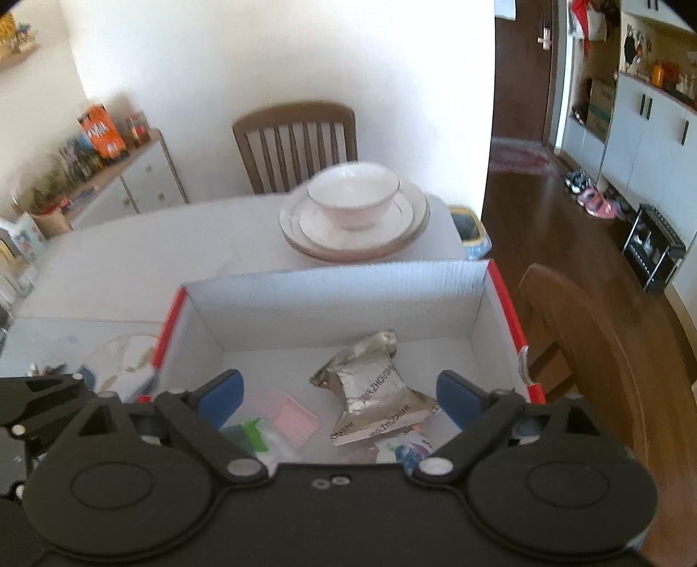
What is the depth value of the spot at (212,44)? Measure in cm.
approx. 80.7 cm

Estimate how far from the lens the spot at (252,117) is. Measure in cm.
approx. 98.1 cm

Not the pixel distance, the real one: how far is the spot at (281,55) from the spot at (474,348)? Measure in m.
approx. 1.080 m

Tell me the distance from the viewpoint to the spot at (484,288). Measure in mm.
approx. 267 mm

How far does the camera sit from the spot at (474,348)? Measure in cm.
approx. 30.7 cm

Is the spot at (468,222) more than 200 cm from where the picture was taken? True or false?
false

